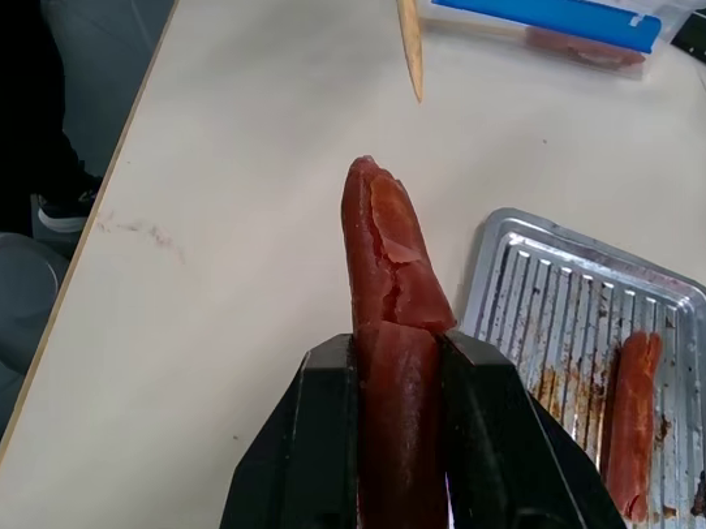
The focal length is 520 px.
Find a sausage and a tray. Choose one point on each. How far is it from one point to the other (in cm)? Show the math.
Sausage: pixel (632, 422), depth ≈ 23.8 cm
Tray: pixel (556, 297), depth ≈ 27.7 cm
Offset across the image ≈ 6.3 cm
Depth offset = 27.7 - 23.8 = 3.9 cm
Total distance = √(offset across the image² + depth offset²) = √(6.3² + 3.9²) = 7.4 cm
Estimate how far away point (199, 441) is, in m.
0.222
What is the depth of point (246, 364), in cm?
24.1
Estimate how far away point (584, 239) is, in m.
0.291
